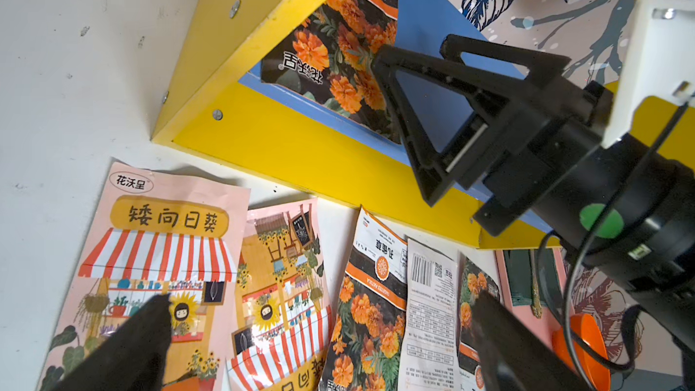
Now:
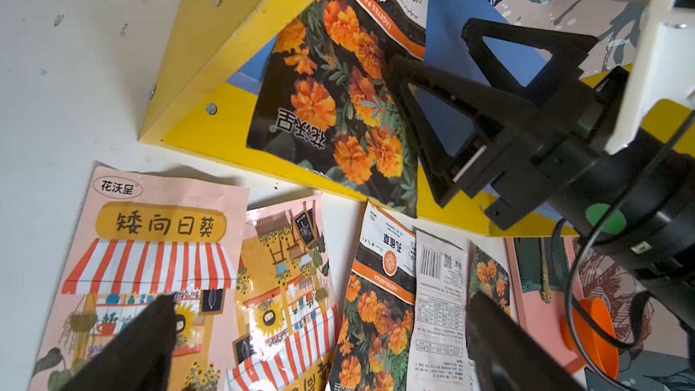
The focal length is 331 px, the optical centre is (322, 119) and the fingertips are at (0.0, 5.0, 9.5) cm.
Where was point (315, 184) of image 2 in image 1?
[311, 189]
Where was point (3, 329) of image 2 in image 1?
[25, 306]
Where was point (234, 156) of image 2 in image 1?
[238, 159]
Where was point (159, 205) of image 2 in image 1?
[168, 200]
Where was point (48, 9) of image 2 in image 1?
[73, 22]
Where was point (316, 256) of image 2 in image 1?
[312, 256]
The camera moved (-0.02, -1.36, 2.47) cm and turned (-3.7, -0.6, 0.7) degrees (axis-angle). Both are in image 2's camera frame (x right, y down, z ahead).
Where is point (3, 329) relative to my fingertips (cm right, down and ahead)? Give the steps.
In image 1: (25, 306)
Lens distortion: small
Without the rotation = (25, 306) rotated by (3.7, 0.6, -0.7) degrees = (43, 281)
Parallax in y = 281 − 329 = -48 px
Pixels from centre = 281 − 119 = 162 px
Depth = (focal length × move down − pixels from centre × move ahead) ÷ parallax = (331 × (-1.36) − 162 × 2.47) ÷ (-48) = (-450.16 − 400.14) ÷ (-48) = -850.3 ÷ (-48) = 17.7 cm
Right of the camera ≈ -17.1 cm
Down from the camera ≈ 10.6 cm
From the fingertips = (right, down, depth) − fingertips = (-17.1, 10.6, 17.7) − (0.0, 5.0, 9.5) = (-17.1, 5.6, 8.2) cm
Between the fingers? no
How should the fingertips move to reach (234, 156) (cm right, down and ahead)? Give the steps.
In image 1: (238, 159)
Lens distortion: small
Without the rotation = (238, 159) rotated by (3.7, 0.6, -0.7) degrees = (243, 138)
Parallax in y = 138 − 156 = -18 px
Pixels from centre = 138 − 119 = 19 px
Depth = (focal length × move down − pixels from centre × move ahead) ÷ parallax = (331 × (-1.36) − 19 × 2.47) ÷ (-18) = (-450.16 − 46.93) ÷ (-18) = -497.09 ÷ (-18) = 27.6 cm
Right of the camera ≈ -7.3 cm
Down from the camera ≈ 2.9 cm
From the fingertips = (right, down, depth) − fingertips = (-7.3, 2.9, 27.6) − (0.0, 5.0, 9.5) = (-7.3, -2.1, 18.1) cm
Between the fingers? no
